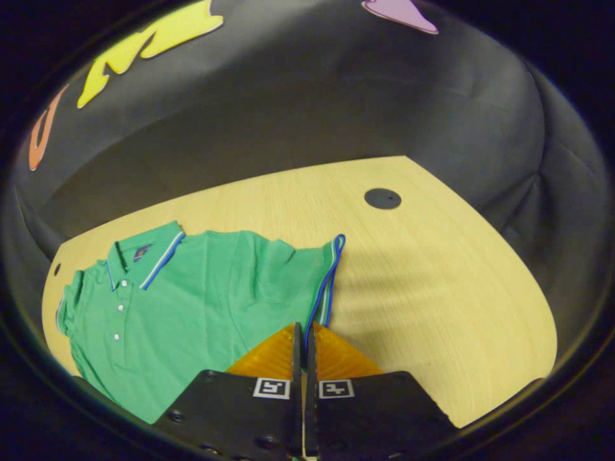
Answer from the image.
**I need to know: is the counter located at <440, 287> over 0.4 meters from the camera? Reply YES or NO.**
NO.

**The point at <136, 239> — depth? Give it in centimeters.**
Approx. 25.7 centimeters.

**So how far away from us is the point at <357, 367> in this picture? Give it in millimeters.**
Approx. 76 millimeters.

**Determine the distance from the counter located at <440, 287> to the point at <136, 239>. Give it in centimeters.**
Approx. 43.6 centimeters.

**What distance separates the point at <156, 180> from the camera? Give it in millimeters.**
Approx. 299 millimeters.

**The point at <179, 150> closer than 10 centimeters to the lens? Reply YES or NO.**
NO.

